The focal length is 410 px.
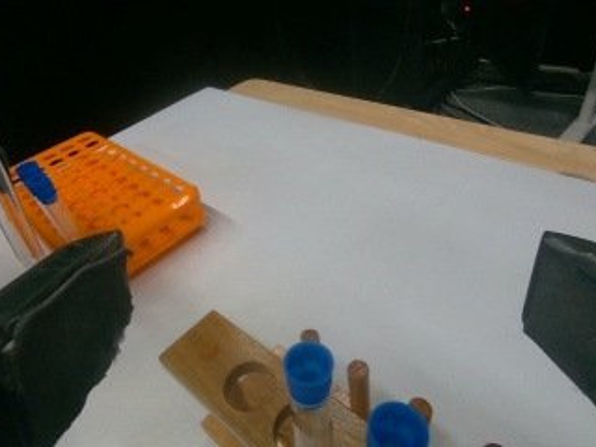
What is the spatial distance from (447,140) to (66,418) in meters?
0.50

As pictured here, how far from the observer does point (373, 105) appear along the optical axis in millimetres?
591

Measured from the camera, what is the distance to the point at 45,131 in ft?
3.30

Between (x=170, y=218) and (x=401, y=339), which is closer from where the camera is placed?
(x=401, y=339)

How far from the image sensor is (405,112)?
0.56 meters

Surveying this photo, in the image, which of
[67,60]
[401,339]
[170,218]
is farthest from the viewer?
[67,60]

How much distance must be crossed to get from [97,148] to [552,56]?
2.13 metres

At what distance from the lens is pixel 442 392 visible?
242 mm

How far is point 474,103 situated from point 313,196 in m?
1.68

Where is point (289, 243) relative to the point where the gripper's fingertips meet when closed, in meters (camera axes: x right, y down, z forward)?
(-0.013, 0.011, 0.248)

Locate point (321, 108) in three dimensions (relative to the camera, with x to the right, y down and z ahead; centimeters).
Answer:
(3.4, -17.0, 60.1)

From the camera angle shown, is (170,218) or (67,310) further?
(170,218)

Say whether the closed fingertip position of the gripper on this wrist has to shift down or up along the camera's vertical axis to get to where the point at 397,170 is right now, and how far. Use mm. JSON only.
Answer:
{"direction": "up", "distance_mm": 62}

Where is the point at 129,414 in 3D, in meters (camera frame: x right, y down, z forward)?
(-0.109, 0.123, 0.256)

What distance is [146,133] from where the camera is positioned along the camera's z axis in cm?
58.5

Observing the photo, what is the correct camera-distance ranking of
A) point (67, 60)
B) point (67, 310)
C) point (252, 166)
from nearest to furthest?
point (67, 310), point (252, 166), point (67, 60)

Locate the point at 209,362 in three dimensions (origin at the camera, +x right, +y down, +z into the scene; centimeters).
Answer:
(-4.0, 6.2, 18.0)

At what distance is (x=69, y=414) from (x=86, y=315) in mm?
16

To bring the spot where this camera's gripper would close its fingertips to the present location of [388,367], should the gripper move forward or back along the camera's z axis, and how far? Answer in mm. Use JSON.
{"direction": "forward", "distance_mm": 146}

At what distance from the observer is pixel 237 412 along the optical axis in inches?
6.33

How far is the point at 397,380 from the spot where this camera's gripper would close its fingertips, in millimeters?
175

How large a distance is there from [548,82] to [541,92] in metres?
0.10

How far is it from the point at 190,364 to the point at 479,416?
0.536 feet

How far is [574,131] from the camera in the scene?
58.35 inches

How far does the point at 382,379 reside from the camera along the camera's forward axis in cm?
25.3

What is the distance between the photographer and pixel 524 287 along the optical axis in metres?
0.29

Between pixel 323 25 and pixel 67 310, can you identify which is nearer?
pixel 67 310
